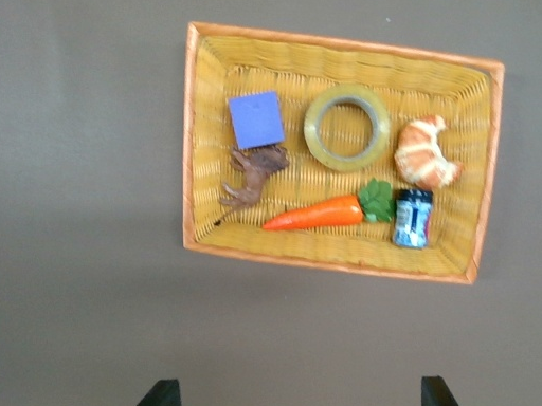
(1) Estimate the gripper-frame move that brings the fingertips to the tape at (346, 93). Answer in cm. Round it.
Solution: 4 cm to the right, then 20 cm up, then 39 cm forward.
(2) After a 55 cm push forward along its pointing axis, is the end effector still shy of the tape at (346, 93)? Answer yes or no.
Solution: No.
